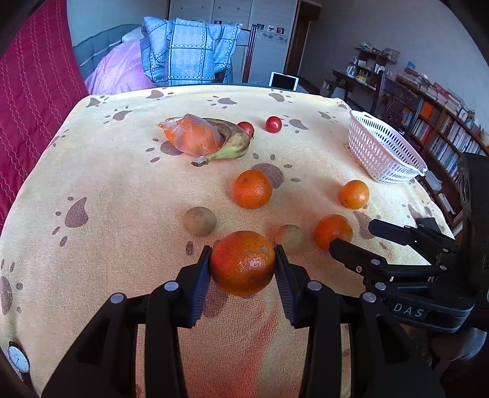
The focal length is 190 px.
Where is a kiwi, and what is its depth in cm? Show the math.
Pixel: (199, 220)
Edge pixels: (183, 221), (216, 221)
Size in the image = 216 - 183 = 33 px
Actual size ~ 2.9 cm
Distance = focal length * actual size / size in the image = 190 * 2.9 / 33 = 16.7 cm
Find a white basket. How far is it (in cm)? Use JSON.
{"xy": [382, 151], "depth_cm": 21.8}
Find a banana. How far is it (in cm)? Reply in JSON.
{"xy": [237, 140], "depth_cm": 22.0}
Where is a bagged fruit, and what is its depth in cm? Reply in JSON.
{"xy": [191, 134], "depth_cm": 20.2}
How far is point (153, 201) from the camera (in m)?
0.187
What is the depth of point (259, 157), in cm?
25.9
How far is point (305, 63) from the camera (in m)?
3.865
